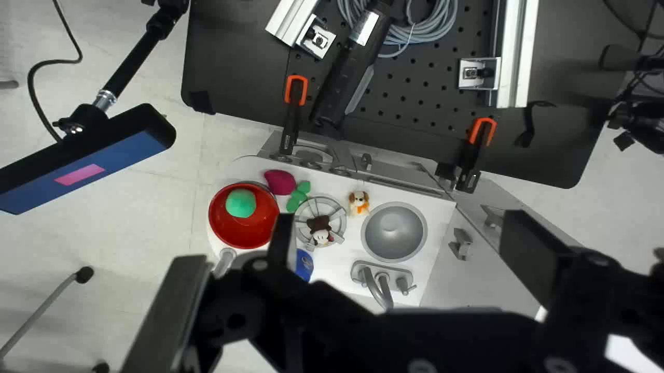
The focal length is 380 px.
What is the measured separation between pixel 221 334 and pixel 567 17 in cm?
57.7

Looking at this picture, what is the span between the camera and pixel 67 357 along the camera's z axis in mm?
1676

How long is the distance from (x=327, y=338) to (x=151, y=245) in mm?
1603

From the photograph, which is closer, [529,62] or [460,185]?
[529,62]

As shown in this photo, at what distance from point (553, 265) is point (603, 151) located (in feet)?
4.921

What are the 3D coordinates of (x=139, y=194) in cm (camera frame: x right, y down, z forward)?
(-72.8, 2.6, 143.6)

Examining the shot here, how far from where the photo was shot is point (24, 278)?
60.47 inches

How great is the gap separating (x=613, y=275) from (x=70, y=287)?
74.44 inches

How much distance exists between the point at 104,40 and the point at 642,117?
142.4 cm

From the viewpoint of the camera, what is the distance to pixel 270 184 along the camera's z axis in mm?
896

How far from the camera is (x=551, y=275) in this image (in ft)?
0.424

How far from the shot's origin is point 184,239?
4.918 ft

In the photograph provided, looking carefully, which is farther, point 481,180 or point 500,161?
point 481,180

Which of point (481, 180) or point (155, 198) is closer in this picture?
point (481, 180)

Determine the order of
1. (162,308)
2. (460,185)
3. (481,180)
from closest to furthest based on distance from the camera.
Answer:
(162,308)
(460,185)
(481,180)

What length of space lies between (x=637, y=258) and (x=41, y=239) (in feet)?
7.603

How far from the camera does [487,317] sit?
0.097 metres

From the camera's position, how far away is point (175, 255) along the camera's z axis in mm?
1521

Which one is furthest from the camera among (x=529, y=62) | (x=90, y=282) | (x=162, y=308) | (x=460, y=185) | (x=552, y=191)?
(x=90, y=282)

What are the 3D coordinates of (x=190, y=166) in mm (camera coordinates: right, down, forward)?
(-524, -78, 1402)

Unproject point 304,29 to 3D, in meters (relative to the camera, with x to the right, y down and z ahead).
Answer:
(-0.036, -0.204, 0.491)

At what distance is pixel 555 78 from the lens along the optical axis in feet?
1.711

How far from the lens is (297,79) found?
0.514 metres
